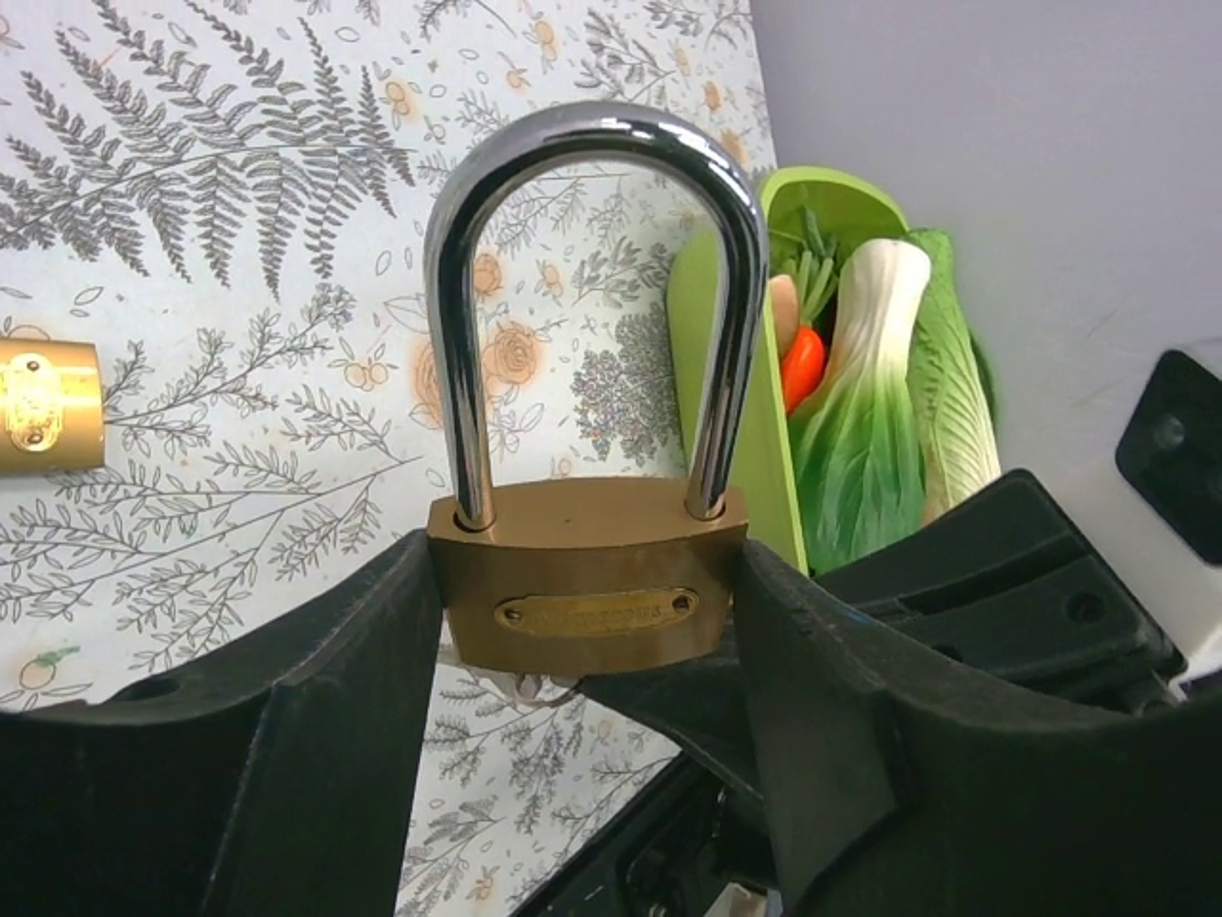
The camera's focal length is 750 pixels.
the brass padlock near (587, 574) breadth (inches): 1.8
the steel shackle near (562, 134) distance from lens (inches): 3.5
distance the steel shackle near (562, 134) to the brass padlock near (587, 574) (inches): 2.8
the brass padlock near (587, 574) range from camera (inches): 5.1
